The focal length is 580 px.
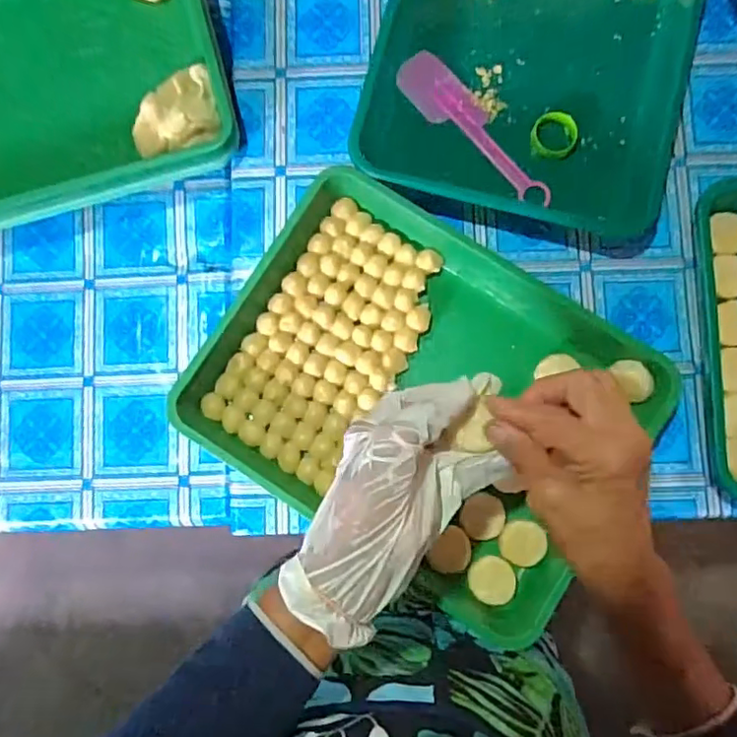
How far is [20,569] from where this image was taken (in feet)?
4.228

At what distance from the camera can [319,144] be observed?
1.850 feet

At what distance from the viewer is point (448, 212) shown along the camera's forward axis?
0.553 meters

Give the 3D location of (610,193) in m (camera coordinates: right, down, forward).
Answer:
(0.228, -0.165, 0.550)

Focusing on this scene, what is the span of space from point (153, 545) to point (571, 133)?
4.103ft

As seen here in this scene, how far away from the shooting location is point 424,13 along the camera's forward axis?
570 mm

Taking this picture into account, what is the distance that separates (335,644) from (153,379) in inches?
14.17

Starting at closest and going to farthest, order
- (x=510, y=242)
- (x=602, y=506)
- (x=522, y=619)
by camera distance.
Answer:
(x=602, y=506) → (x=522, y=619) → (x=510, y=242)

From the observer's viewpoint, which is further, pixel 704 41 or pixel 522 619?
pixel 704 41

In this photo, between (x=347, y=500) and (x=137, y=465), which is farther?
(x=137, y=465)

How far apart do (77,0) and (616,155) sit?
1.846ft

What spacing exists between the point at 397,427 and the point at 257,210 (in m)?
0.311

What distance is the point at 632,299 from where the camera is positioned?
1.762 feet

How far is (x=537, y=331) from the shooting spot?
53.0 centimetres

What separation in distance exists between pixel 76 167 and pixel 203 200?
0.474 feet

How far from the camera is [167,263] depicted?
595 millimetres

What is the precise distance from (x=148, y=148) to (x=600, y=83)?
439 mm

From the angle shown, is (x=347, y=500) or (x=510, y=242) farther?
(x=510, y=242)

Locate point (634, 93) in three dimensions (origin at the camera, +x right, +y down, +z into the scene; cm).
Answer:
(25.3, -26.2, 55.5)

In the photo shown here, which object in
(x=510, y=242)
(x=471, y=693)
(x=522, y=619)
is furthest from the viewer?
(x=510, y=242)

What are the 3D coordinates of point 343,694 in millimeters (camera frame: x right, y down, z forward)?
(-17, 223, 398)

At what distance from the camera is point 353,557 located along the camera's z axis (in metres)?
0.325

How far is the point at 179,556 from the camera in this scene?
1.388 meters
